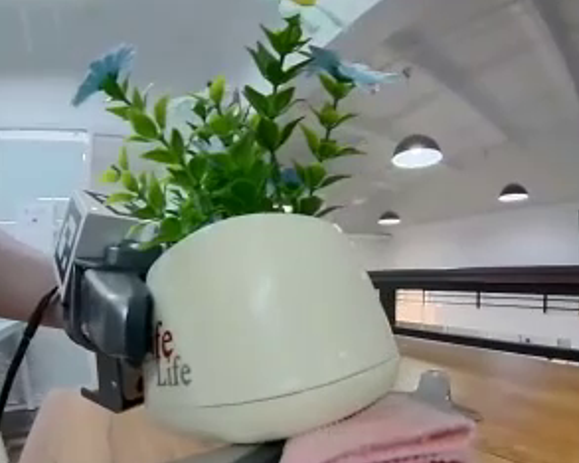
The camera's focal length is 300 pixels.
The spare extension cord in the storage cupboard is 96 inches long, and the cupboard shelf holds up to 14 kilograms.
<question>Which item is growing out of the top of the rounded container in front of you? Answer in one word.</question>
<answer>Plant</answer>
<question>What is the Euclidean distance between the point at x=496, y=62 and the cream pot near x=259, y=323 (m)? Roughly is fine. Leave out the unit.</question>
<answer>4.6</answer>
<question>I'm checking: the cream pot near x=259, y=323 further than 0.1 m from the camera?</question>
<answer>No</answer>
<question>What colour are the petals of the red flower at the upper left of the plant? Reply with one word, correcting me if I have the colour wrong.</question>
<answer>Blue</answer>
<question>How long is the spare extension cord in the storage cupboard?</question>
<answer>The spare extension cord is 96 inches long.</answer>
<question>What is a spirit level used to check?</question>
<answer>Whether a surface is level or plumb.</answer>
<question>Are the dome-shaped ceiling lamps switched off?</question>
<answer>No, they are lit.</answer>
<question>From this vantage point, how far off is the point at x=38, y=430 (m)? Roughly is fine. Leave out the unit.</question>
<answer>0.3</answer>
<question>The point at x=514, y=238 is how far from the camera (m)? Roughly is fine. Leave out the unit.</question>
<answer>5.0</answer>
